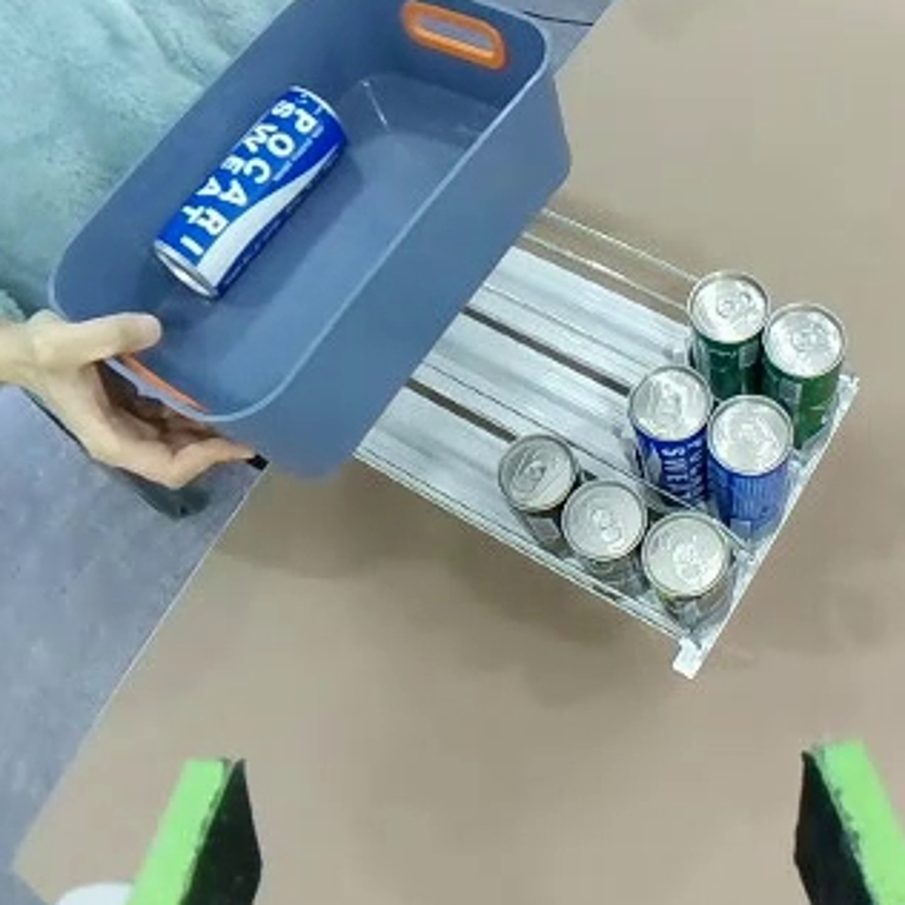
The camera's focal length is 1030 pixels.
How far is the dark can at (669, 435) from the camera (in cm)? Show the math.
Real span ≈ 4.3 cm
Opposite edges: (635, 433), (706, 438)
Apparent span = √((706 - 635)² + (438 - 433)²) = 71 px
Depth = focal length · real span / apparent span = 1030 · 4.3 / 71 = 62.4 cm
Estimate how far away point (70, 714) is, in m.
1.725
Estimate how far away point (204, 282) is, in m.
0.616
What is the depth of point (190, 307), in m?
0.638
